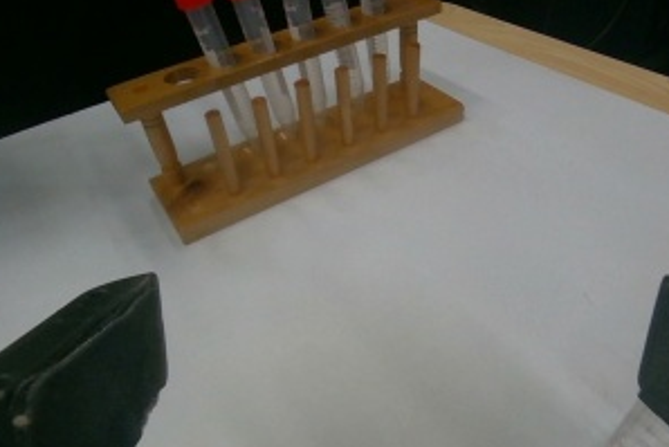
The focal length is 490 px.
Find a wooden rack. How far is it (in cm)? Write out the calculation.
Location: (218, 189)
Opposite edges: (159, 161), (417, 46)
Span in the image = sqrt((417 - 159)^2 + (161 - 46)^2) = 282 px
True span ≈ 19.3 cm
Distance = focal length * true span / span in the image = 490 * 19.3 / 282 = 33.5 cm
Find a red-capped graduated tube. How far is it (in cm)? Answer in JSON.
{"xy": [239, 95], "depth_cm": 32.5}
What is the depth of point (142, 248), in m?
0.322
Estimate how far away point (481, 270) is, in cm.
28.7
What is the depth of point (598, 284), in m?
0.273
